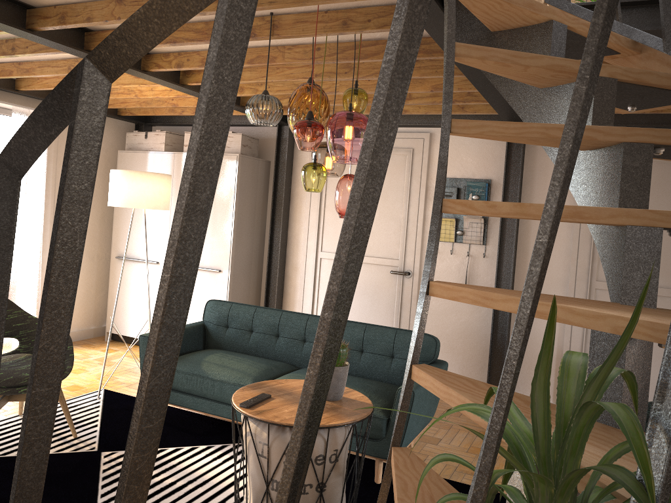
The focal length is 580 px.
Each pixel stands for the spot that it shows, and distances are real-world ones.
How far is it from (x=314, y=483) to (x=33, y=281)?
161 inches

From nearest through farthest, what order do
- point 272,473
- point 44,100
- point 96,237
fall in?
point 44,100
point 272,473
point 96,237

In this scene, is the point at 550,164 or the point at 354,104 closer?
the point at 354,104

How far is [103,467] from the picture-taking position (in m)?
3.22

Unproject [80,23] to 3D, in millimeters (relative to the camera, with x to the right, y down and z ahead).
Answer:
(-1311, -1046, 2983)

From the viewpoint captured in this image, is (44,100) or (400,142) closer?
(44,100)

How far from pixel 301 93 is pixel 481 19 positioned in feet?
3.68

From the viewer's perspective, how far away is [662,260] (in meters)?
4.44

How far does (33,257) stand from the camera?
537cm

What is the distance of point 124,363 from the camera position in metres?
5.32

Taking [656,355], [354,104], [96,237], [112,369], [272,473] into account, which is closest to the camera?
[272,473]

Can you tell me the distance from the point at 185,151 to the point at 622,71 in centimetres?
459

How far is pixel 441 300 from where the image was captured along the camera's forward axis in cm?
517

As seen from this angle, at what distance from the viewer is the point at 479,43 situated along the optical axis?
214 cm

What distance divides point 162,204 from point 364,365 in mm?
1955

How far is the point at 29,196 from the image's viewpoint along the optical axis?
17.5 feet

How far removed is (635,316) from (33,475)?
2.77ft

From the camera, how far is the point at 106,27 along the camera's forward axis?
3.41 metres

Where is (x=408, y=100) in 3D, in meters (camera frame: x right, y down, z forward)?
(0.55, -0.95, 4.38)

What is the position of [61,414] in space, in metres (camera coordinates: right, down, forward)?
(-1.87, 1.28, 3.96)

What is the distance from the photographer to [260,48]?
139 inches

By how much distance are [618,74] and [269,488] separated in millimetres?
2096

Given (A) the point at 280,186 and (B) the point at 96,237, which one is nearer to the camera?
(A) the point at 280,186
